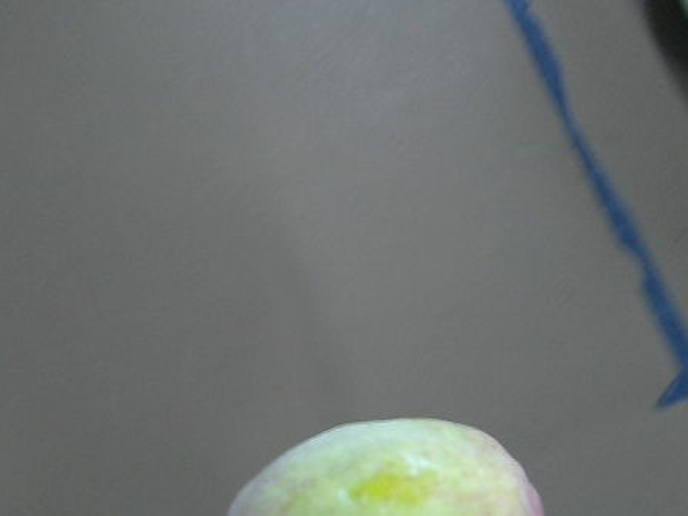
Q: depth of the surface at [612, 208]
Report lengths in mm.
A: Its depth is about 324 millimetres.
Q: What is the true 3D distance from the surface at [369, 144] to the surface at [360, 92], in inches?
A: My estimate is 1 inch.
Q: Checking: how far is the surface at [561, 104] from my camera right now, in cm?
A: 33 centimetres, roughly.
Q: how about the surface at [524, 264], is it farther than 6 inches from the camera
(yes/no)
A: Yes.
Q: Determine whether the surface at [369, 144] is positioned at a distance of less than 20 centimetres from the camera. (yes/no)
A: No.
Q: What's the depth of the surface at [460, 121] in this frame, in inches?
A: I'd estimate 13 inches.
